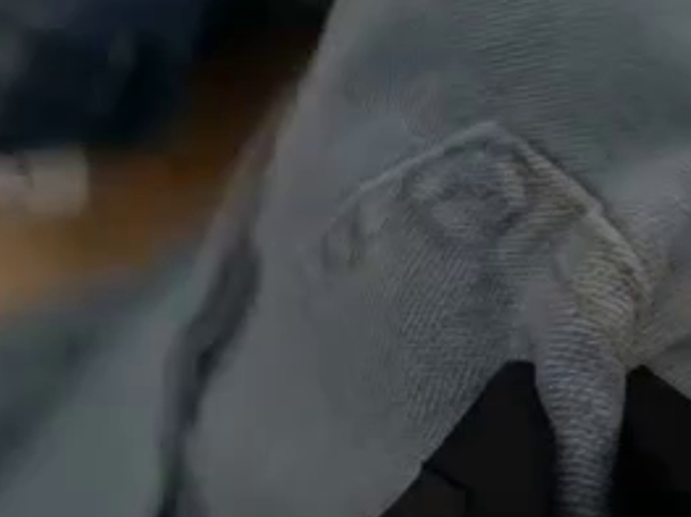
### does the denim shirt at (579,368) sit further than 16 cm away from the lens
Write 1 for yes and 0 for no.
0

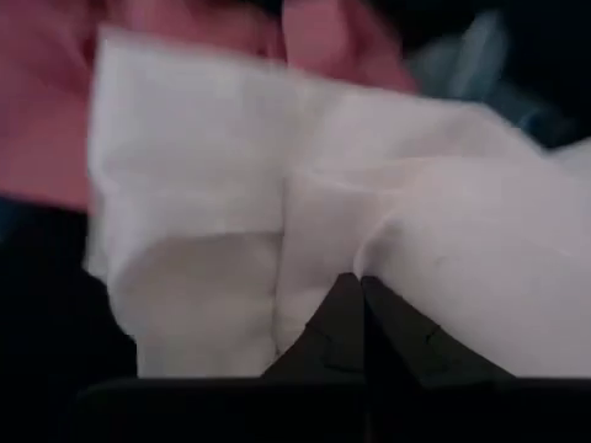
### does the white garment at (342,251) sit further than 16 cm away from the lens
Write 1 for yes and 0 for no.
0

